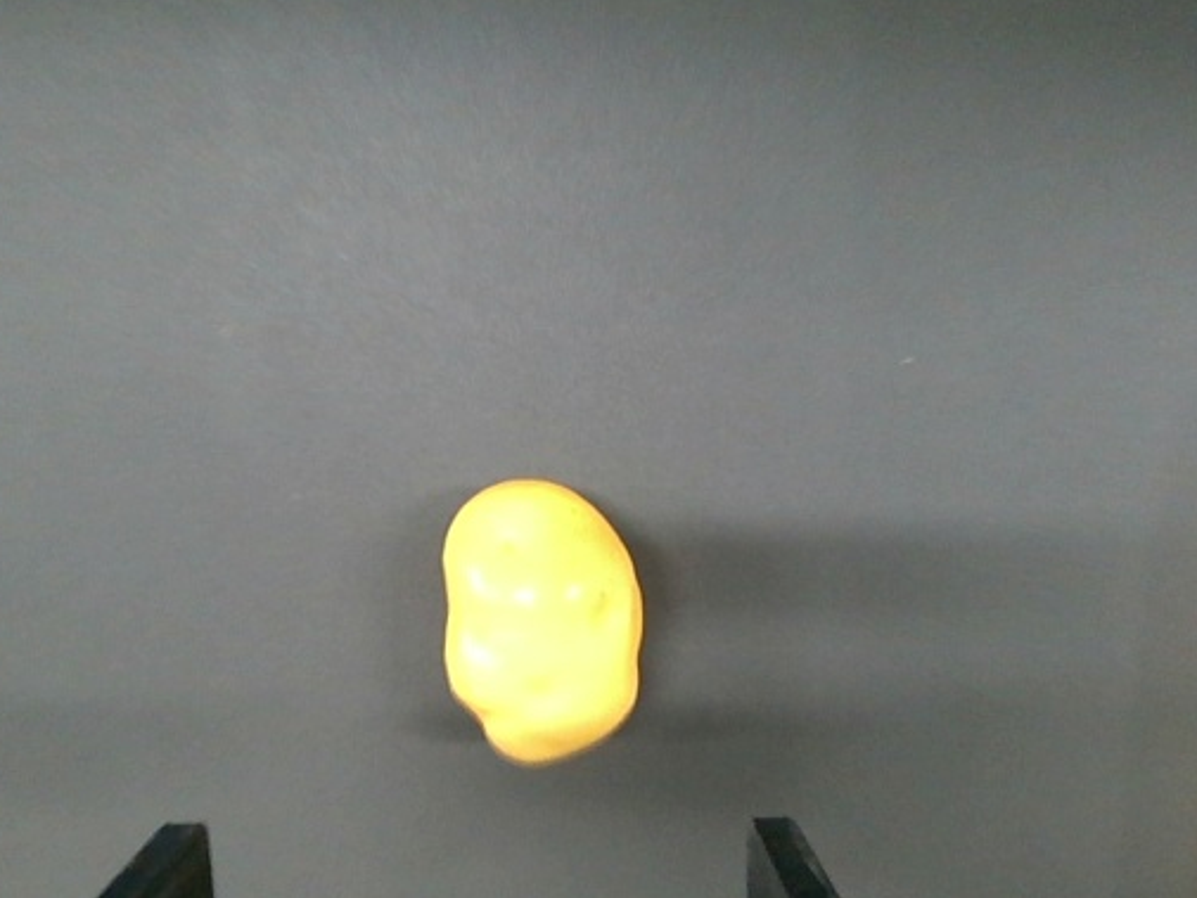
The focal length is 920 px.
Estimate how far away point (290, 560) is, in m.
0.326
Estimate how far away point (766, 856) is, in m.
0.137
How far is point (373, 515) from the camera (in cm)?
32.3
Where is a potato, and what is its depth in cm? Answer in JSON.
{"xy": [539, 621], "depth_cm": 27.7}
